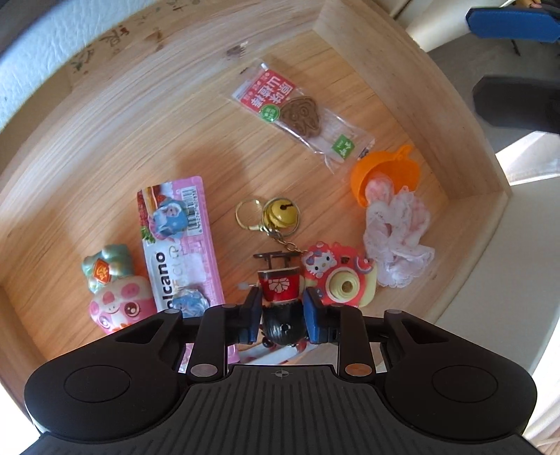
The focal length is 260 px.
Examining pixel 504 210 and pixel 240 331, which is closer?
pixel 240 331

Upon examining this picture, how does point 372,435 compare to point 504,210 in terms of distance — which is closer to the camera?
point 372,435

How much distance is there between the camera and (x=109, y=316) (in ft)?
0.41

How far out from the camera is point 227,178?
17.4 cm

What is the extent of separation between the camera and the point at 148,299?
5.46 inches

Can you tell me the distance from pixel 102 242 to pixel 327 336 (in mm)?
160

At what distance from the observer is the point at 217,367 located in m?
0.06

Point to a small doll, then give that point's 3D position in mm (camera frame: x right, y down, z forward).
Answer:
[280,285], at (-1, 28, 143)

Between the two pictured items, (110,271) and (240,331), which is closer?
(240,331)

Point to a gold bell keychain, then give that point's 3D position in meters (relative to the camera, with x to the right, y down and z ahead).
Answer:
[280, 214], at (-0.001, -0.013, 0.167)

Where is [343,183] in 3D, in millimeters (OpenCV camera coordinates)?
(45, -36, 185)

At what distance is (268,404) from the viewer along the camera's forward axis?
49mm

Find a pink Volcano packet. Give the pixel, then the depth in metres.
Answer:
[182,238], 0.146 metres

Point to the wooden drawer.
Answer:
(350,39)

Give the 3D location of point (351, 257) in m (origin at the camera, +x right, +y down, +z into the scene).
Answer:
(0.043, 0.015, 0.160)

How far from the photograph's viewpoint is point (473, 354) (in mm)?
57

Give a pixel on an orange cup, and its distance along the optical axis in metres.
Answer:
[385, 172], 0.167 metres

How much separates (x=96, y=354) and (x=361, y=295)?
147 mm

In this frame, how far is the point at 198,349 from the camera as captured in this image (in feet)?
0.23

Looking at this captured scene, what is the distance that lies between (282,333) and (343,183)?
112mm

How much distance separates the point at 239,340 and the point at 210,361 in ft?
0.12

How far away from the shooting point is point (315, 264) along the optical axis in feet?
0.52
